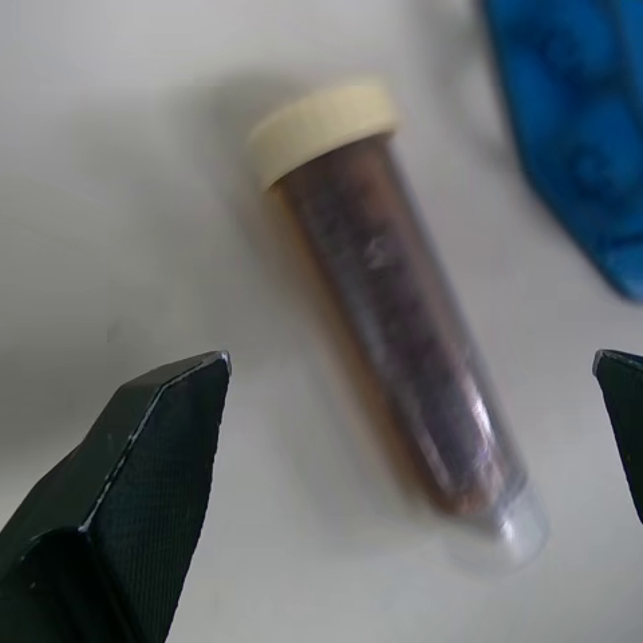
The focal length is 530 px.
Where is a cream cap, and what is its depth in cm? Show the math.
Position in the image: (330, 119)
Endpoints: (307, 97), (330, 150)
Size in the image = √((330 - 307)² + (150 - 97)²) = 58 px
Actual size ≈ 1.3 cm
Depth = focal length · actual size / size in the image = 530 · 1.3 / 58 = 11.9 cm
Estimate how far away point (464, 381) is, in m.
0.135
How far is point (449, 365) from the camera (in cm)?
13.3
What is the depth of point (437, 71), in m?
0.158
